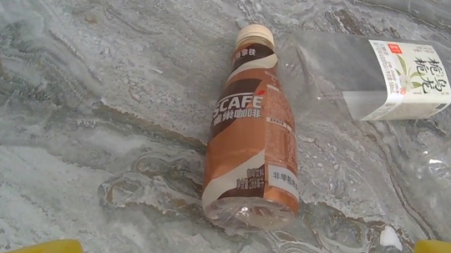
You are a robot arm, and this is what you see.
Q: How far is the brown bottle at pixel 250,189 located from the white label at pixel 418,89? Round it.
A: 19 centimetres
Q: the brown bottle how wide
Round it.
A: 5 centimetres
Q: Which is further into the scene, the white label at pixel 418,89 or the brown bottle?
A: the white label
